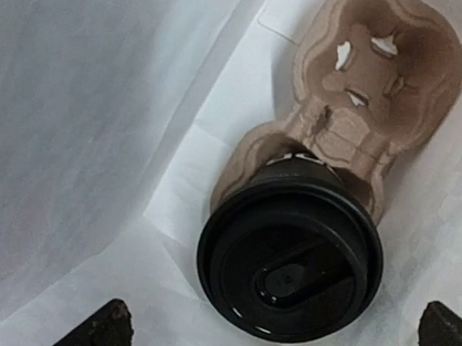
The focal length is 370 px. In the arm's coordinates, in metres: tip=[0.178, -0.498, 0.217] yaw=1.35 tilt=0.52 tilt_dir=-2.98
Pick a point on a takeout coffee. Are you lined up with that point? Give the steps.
Takeout coffee: at (290, 261)
Where the gripper would land: (310, 253)
Error right in the picture ~ -0.010 m
Error up in the picture ~ -0.004 m
Picture right, in the arm's axes = (cos(yaw), sin(yaw)) = (cos(1.35), sin(1.35)) = (0.219, 0.976)
Picture up, in the arm's axes = (-sin(yaw), cos(yaw)) = (-0.976, 0.219)
Move = error right * picture right + error up * picture up = -0.010 * (0.219, 0.976) + (-0.004) * (-0.976, 0.219) = (0.002, -0.011) m
Goal = tip + move = (0.178, -0.498) + (0.002, -0.011) = (0.180, -0.509) m
Length of the move = sqrt(0.002**2 + (-0.011)**2) = 0.011 m
Lined up (within 0.02 m)? 0.011 < 0.02, so yes
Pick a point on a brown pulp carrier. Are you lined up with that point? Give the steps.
Brown pulp carrier: at (384, 79)
Where the gripper would land: (310, 253)
Error right in the picture ~ 0.044 m
Error up in the picture ~ 0.102 m
Picture right, in the arm's axes = (cos(yaw), sin(yaw)) = (cos(1.35), sin(1.35)) = (0.219, 0.976)
Picture up, in the arm's axes = (-sin(yaw), cos(yaw)) = (-0.976, 0.219)
Move = error right * picture right + error up * picture up = 0.044 * (0.219, 0.976) + 0.102 * (-0.976, 0.219) = (-0.090, 0.065) m
Goal = tip + move = (0.178, -0.498) + (-0.090, 0.065) = (0.088, -0.433) m
Length of the move = sqrt((-0.090)**2 + 0.065**2) = 0.111 m
Lined up (within 0.02 m)? 0.111 >= 0.02, so no
